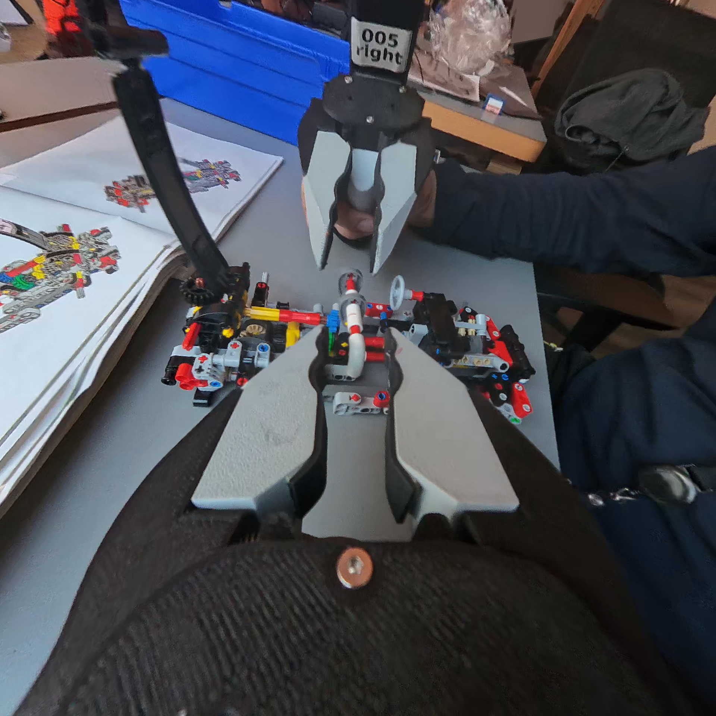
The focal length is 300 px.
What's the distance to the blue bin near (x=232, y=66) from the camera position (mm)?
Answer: 393 millimeters
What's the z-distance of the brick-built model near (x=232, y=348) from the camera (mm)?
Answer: 173 millimeters
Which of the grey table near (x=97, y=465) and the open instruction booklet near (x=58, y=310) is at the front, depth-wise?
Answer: the grey table
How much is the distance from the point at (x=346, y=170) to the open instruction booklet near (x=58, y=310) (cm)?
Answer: 19.3 centimeters
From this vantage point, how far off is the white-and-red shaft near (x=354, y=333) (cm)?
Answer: 15.1 centimeters
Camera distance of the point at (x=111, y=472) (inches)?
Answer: 5.8 inches
